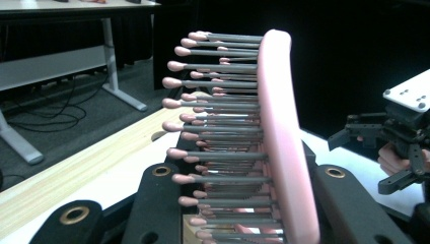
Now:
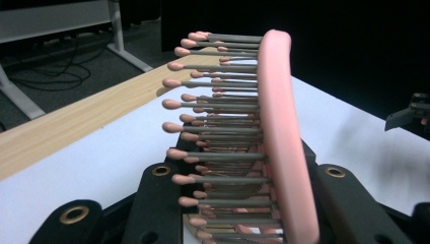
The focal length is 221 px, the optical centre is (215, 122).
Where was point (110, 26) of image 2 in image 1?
[105, 68]
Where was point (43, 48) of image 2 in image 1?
[40, 91]
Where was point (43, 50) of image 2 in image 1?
[40, 93]
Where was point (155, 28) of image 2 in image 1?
[148, 67]
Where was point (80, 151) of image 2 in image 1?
[89, 195]
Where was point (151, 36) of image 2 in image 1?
[144, 74]
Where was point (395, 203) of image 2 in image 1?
hidden
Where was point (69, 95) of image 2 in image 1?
[65, 135]
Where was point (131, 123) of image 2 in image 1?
[130, 167]
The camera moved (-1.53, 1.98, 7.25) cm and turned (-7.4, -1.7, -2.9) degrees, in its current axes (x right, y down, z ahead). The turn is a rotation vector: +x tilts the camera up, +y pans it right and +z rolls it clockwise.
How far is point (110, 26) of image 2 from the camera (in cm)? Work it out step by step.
In image 1: (105, 68)
Lens distortion: small
With the camera's turn undone = (105, 68) rotated by (7.4, 1.7, 2.9) degrees = (112, 32)
Shift in y = 32 − 26 = 6 px, too small to triangulate
Depth ≈ 192.1 cm
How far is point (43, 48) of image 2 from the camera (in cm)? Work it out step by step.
In image 1: (40, 91)
Lens distortion: small
With the camera's turn undone = (40, 91) rotated by (7.4, 1.7, 2.9) degrees = (48, 53)
Shift in x = 48 − 43 = 5 px, too small to triangulate
Depth ≈ 159.8 cm
